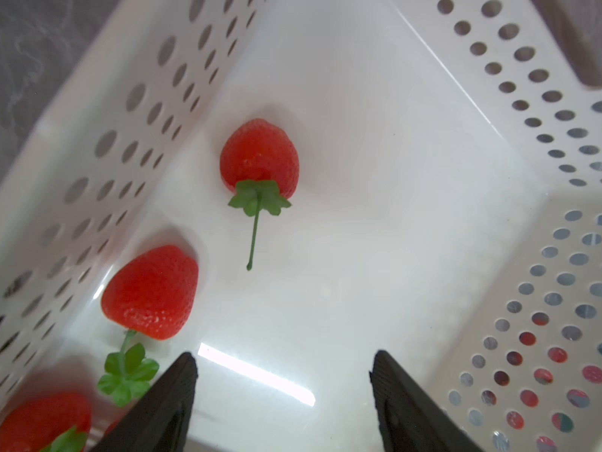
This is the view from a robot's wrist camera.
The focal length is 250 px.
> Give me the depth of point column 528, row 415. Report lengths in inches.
6.1 inches
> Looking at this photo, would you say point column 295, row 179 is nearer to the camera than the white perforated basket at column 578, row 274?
yes
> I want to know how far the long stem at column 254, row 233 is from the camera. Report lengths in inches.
5.7 inches
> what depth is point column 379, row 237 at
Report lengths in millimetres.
170 millimetres
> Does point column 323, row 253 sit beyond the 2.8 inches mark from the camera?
yes
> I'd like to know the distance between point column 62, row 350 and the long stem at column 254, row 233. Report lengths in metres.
0.118 metres
